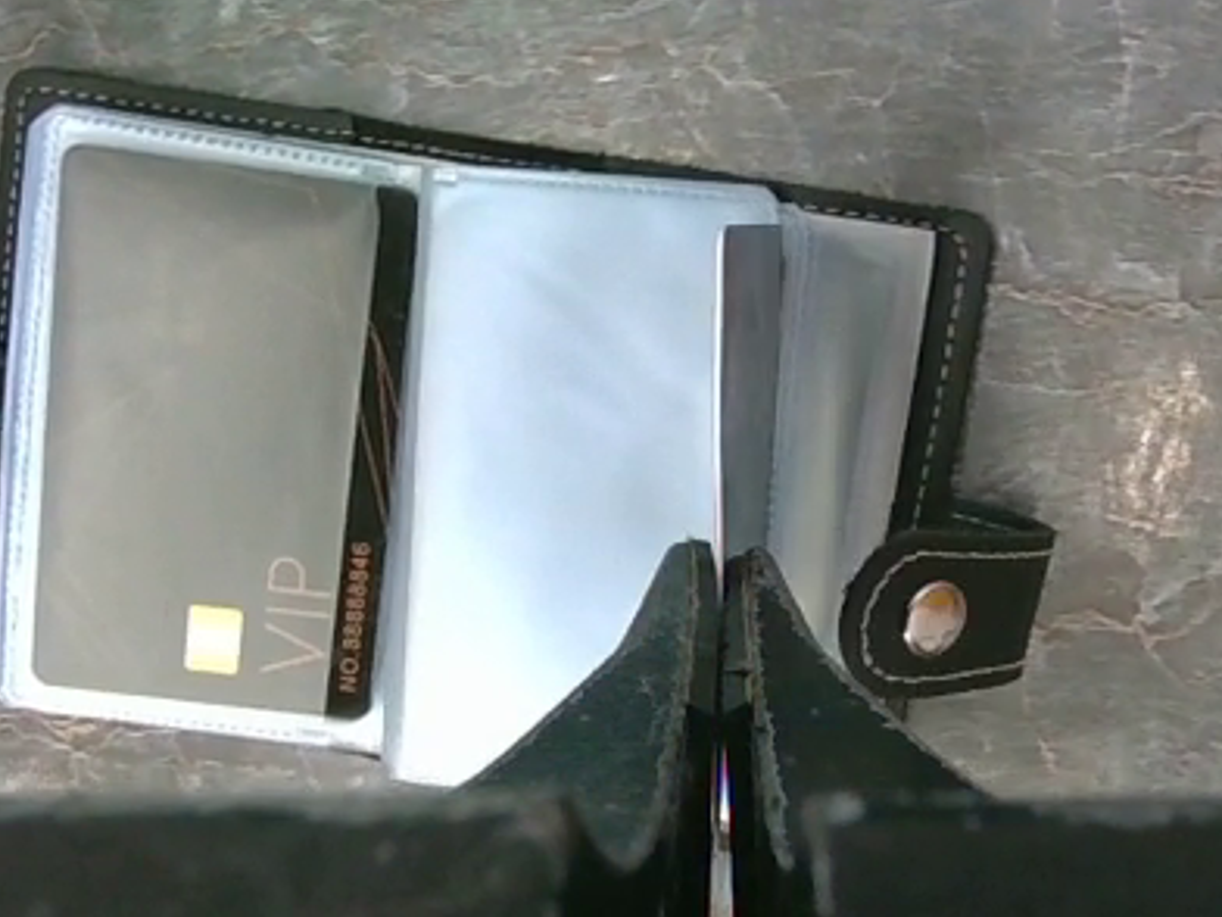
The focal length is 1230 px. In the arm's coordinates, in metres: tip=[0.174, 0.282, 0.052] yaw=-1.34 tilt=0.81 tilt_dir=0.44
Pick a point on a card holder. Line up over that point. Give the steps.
Card holder: pixel (883, 276)
Spot straight below the gripper: (768, 531)
Error right in the picture ≈ 0.016 m
Error up in the picture ≈ 0.037 m
Picture right, in the arm's axes = (cos(yaw), sin(yaw)) = (cos(-1.34), sin(-1.34)) = (0.229, -0.973)
Picture up, in the arm's axes = (-sin(yaw), cos(yaw)) = (0.973, 0.229)
Move = error right * picture right + error up * picture up = 0.016 * (0.229, -0.973) + 0.037 * (0.973, 0.229) = (0.040, -0.007) m
Goal = tip + move = (0.174, 0.282) + (0.040, -0.007) = (0.214, 0.275) m
Length of the move = sqrt(0.040^2 + (-0.007)^2) = 0.041 m
Lined up to begin with (within 0.02 m)? 0.041 >= 0.02, so no
